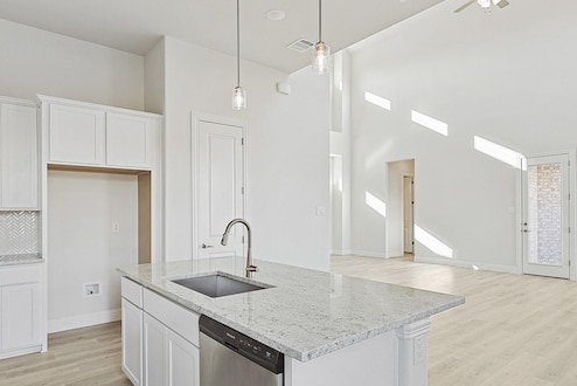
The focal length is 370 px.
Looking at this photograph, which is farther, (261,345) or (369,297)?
(369,297)

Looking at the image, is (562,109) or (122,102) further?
(562,109)

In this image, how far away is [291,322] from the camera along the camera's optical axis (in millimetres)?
1381

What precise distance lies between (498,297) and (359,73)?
7.02m

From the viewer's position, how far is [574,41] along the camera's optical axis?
646 centimetres

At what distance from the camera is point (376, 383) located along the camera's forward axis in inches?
56.7

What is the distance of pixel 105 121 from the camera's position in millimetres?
3828

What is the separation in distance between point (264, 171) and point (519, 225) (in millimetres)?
5203

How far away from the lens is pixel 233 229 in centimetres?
467

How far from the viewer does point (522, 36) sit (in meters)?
7.09

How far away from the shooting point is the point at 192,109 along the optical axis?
435cm

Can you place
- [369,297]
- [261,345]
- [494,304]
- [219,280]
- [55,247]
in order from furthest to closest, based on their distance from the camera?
[494,304] → [55,247] → [219,280] → [369,297] → [261,345]

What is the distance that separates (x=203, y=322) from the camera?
161 centimetres

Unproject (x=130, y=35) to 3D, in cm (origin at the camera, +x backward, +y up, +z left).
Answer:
(-418, 173, 175)

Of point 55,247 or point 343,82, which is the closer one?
point 55,247

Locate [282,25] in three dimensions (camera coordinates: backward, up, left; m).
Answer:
(-4.00, 1.76, 0.07)

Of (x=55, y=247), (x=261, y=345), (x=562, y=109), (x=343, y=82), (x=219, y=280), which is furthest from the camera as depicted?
(x=343, y=82)

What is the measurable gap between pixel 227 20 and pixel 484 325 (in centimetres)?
424

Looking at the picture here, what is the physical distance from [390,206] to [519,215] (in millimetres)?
3092

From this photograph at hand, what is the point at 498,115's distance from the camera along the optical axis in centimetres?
738

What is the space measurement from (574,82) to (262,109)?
216 inches

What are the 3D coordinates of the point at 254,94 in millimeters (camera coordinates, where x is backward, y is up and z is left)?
(-4974, 1299, 458)

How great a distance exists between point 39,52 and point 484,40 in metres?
7.71
